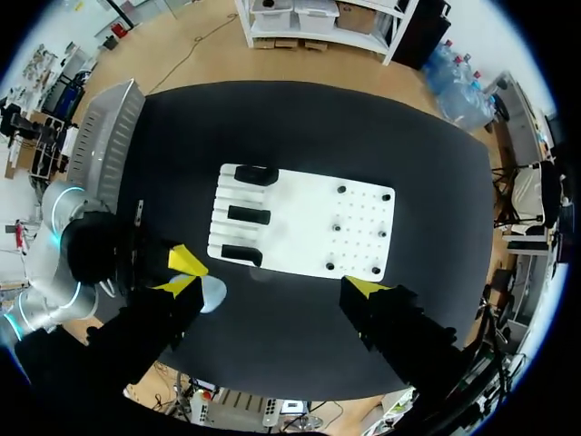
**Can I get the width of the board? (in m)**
0.156

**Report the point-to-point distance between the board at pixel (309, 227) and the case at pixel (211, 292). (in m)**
0.179

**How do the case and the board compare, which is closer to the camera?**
case

